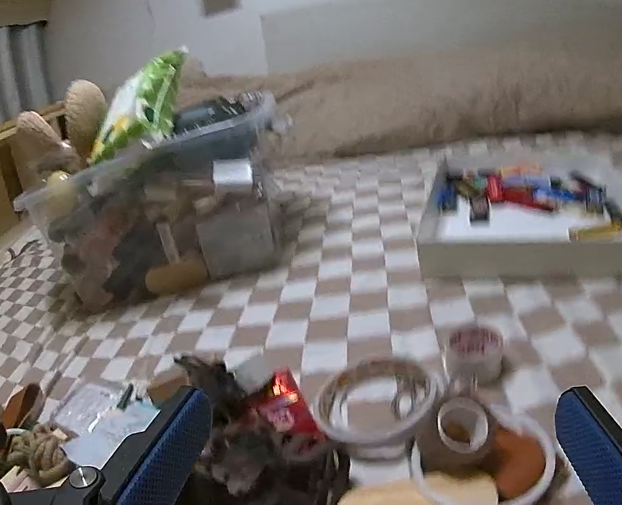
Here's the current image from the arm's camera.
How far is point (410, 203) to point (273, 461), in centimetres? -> Just about 49.0 centimetres.
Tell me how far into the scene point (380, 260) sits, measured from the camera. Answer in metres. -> Estimated at 0.475 metres.
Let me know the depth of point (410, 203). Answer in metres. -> The depth is 0.605 metres.
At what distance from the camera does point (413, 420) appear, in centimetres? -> That's 22.9 centimetres.
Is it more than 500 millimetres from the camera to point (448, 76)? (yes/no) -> Yes
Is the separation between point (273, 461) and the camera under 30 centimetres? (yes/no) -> Yes
